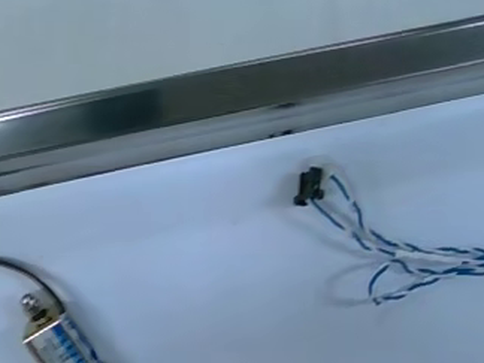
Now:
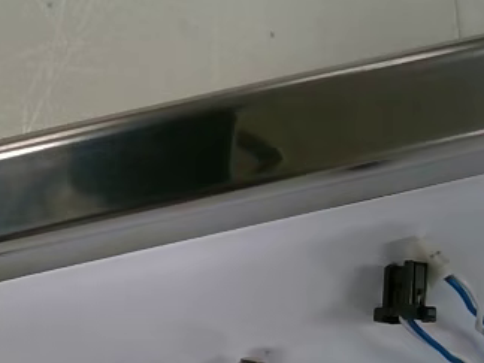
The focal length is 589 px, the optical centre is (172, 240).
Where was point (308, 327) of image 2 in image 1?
[255, 209]
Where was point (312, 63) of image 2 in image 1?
[257, 55]
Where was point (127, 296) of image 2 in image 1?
[151, 187]
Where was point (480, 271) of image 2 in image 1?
[353, 177]
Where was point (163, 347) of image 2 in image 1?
[171, 219]
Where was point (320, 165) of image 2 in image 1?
[257, 102]
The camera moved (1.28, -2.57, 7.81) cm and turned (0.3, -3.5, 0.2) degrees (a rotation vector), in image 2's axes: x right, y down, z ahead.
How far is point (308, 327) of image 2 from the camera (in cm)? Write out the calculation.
In image 1: (255, 209)
Lens distortion: small
Corrected for the turn = (255, 209) rotated by (-0.3, 3.5, -0.2) degrees = (292, 211)
Shift in y = 211 - 327 = -116 px
Pixels from centre = 211 - 240 = -29 px
Depth = (focal length * move down - pixels from centre * move ahead) / shift = (589 * (-2.57) - (-29) * 7.81) / (-116) = (-1513.73 - (-226.49)) / (-116) = -1287.24 / (-116) = 11.1 cm
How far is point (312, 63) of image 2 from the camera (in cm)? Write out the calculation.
In image 1: (257, 55)
Lens distortion: small
Corrected for the turn = (257, 55) rotated by (-0.3, 3.5, -0.2) degrees = (293, 56)
Shift in x = 293 - 312 = -19 px
Pixels from centre = 293 - 172 = 121 px
Depth = (focal length * move right - pixels from centre * move ahead) / shift = (589 * 1.28 - 121 * 7.81) / (-19) = (753.92 - 945.01) / (-19) = -191.09 / (-19) = 10.1 cm
